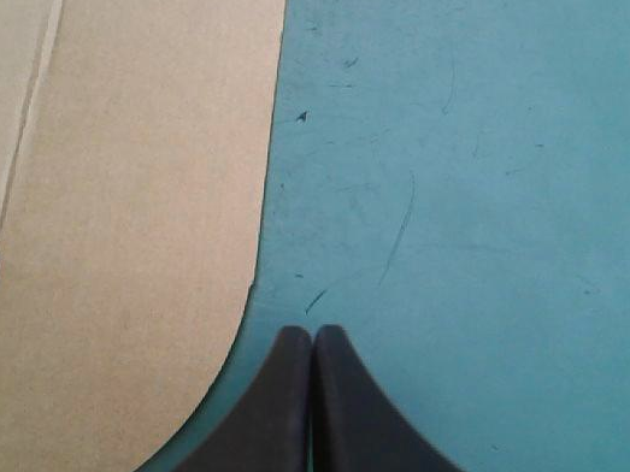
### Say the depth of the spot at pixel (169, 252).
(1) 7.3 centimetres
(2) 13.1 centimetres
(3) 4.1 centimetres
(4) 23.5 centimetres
(4) 23.5 centimetres

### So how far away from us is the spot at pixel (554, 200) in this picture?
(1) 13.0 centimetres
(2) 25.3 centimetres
(2) 25.3 centimetres

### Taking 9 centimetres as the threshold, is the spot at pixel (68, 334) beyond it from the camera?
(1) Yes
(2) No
(1) Yes

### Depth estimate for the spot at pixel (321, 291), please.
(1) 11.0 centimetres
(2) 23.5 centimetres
(2) 23.5 centimetres

